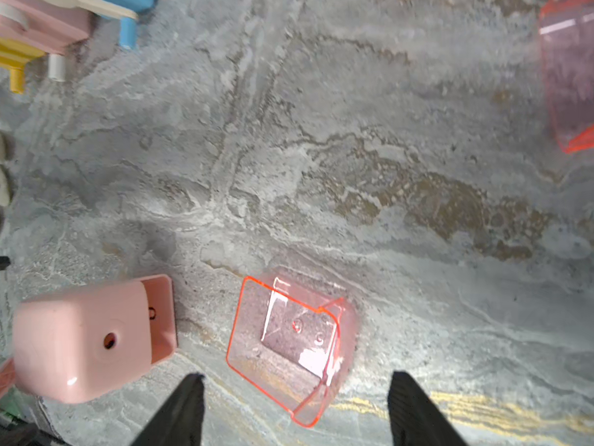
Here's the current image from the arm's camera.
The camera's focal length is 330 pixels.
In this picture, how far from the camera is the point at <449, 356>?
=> 0.161 m
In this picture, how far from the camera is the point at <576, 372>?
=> 0.139 m
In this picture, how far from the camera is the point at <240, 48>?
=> 0.214 m
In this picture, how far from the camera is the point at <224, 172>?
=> 0.222 m
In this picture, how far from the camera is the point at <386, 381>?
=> 0.176 m
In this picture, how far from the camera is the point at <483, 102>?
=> 0.151 m
